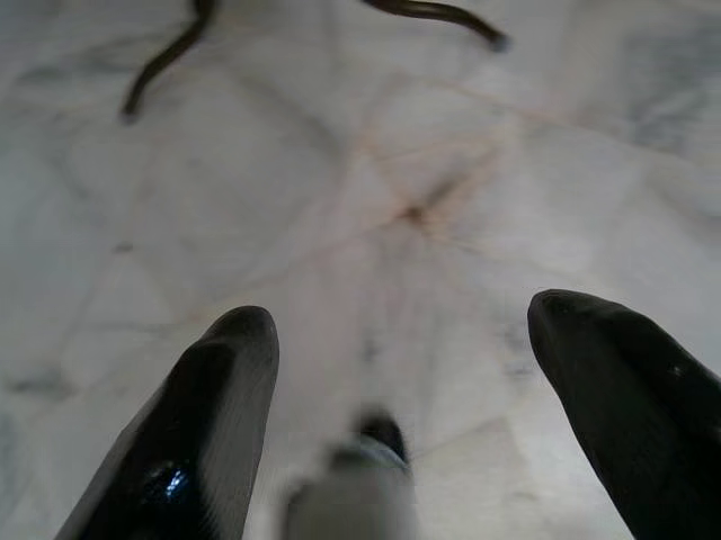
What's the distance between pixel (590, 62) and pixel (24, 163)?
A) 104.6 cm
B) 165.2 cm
A) 104.6 cm
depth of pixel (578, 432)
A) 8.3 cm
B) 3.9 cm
A) 8.3 cm
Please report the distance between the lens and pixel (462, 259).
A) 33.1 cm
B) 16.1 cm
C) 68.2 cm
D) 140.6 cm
C) 68.2 cm
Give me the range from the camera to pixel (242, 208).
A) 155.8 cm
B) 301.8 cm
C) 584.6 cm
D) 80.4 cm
D) 80.4 cm
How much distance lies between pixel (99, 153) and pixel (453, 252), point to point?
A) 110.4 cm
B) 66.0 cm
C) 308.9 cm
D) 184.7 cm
B) 66.0 cm
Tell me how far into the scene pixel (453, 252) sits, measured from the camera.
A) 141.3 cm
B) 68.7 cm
B) 68.7 cm
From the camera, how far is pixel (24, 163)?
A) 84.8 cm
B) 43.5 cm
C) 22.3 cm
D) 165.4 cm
A) 84.8 cm
